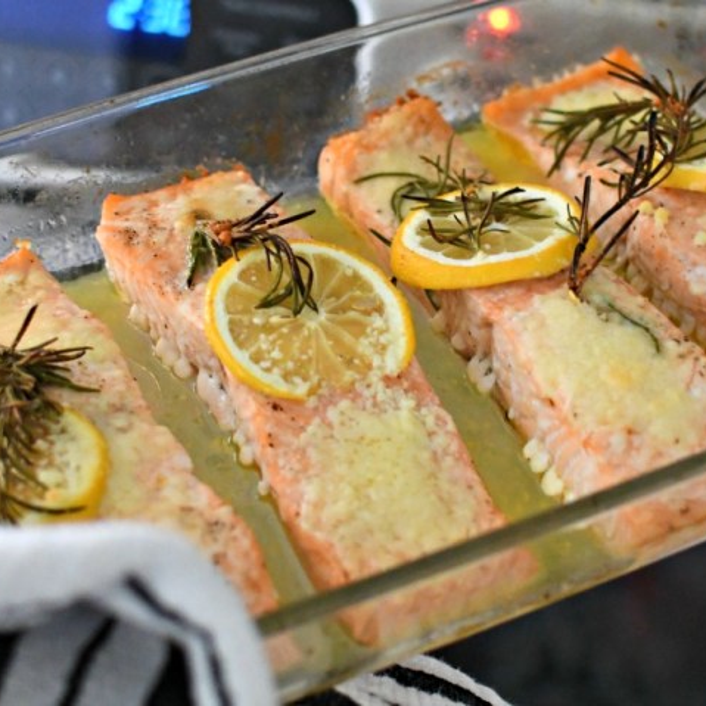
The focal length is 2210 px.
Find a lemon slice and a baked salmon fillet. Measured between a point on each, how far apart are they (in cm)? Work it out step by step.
Lemon slice: pixel (56, 472), depth: about 53.6 cm
Baked salmon fillet: pixel (323, 439), depth: about 56.6 cm
Offset in the image plane: about 6.4 cm
Depth offset = 56.6 - 53.6 = 3.0 cm
Total distance = sqrt(offset in the image plane^2 + depth offset^2) = sqrt(6.4^2 + 3.0^2) = 7.1 cm
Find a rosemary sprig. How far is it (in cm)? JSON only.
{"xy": [635, 112], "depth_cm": 64.6}
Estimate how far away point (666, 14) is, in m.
0.684
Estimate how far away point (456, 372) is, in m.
0.612
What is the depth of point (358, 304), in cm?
58.8
